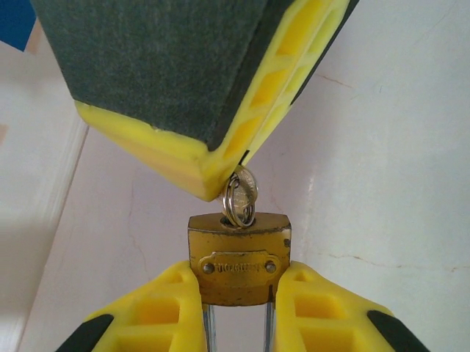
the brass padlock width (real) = 29 millimeters
